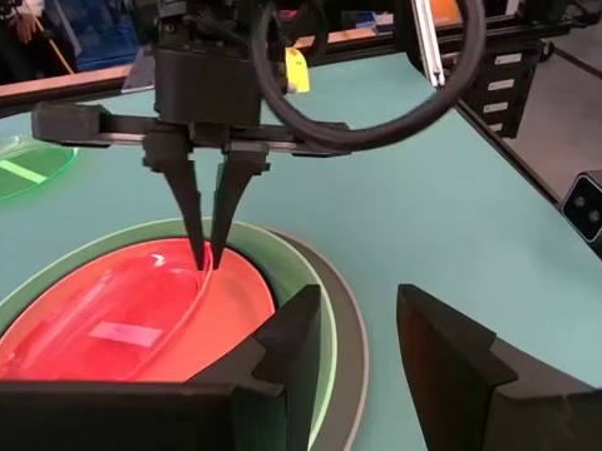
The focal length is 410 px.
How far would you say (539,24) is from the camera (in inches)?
25.40

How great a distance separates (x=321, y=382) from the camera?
23.5 centimetres

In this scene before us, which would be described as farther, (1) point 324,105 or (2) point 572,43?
(2) point 572,43

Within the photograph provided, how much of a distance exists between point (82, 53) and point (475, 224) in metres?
3.206

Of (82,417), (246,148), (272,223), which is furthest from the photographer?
(272,223)

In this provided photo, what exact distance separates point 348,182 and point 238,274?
0.570ft

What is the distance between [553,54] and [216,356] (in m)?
2.967

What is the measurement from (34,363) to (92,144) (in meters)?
0.154

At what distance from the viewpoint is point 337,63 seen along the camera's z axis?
649mm

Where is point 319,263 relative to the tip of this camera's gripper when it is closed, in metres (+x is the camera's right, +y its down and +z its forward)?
(0.000, 0.012, 0.230)

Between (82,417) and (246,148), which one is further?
(246,148)

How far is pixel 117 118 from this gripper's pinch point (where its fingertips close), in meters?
0.195

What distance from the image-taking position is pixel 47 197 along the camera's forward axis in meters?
0.471

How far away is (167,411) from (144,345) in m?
0.277

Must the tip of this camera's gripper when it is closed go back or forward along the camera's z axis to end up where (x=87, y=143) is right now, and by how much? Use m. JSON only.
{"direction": "forward", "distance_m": 0.128}

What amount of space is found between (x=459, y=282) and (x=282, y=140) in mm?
178

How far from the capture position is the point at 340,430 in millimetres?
235

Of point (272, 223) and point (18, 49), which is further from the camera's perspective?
point (18, 49)

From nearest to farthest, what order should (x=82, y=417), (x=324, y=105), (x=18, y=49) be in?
(x=82, y=417) < (x=324, y=105) < (x=18, y=49)

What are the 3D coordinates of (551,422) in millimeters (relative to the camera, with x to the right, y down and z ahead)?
(28, 22, 44)

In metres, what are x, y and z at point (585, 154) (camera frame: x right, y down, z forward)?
(1.248, -0.311, 1.714)

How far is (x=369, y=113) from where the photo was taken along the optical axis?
52.4cm

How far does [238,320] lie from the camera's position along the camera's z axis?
0.287 metres

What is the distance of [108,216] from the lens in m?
0.432

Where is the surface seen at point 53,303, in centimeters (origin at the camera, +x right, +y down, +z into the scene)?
(-17.9, 5.7, 30.0)

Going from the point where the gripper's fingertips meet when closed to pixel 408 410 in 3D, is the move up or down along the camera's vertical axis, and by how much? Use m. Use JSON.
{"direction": "down", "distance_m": 0.097}

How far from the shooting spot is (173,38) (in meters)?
0.225
